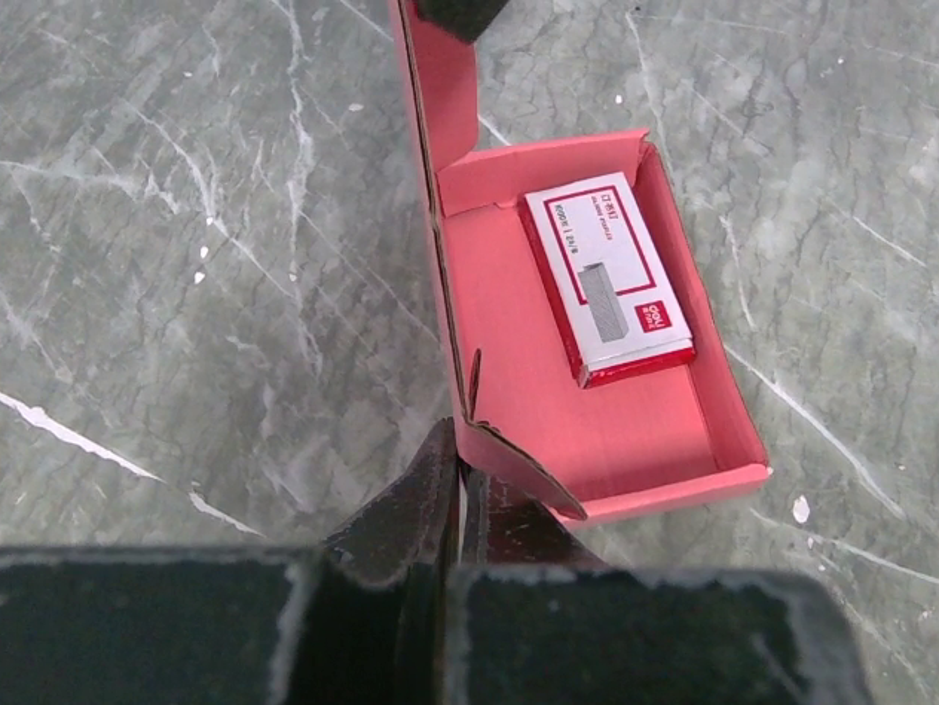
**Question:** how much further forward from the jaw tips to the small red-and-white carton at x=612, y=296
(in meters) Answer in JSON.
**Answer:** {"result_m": 0.07}

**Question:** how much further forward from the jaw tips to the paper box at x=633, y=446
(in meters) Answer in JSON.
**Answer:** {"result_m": 0.03}

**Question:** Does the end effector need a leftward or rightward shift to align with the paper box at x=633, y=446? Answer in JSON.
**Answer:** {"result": "right"}

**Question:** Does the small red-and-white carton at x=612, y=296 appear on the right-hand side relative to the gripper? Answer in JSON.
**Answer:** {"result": true}

